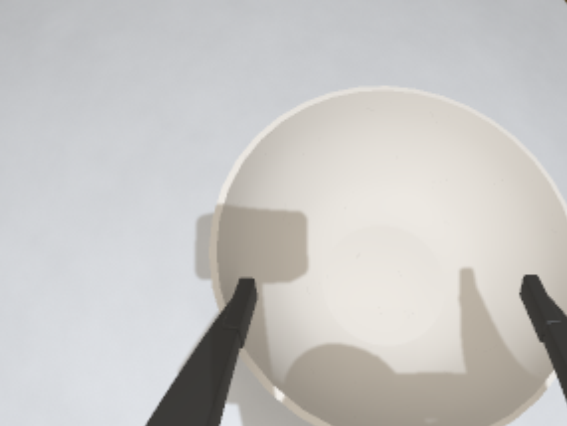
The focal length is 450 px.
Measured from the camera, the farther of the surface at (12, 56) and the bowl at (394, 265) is the surface at (12, 56).
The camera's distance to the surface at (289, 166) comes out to 0.225 m.
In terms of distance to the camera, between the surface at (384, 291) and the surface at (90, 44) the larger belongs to the surface at (90, 44).
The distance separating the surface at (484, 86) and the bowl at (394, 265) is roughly 0.162 m.
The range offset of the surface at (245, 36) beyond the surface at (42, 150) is 0.043 m.
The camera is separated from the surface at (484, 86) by 0.300 m.
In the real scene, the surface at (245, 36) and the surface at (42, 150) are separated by 0.161 m, point to point.
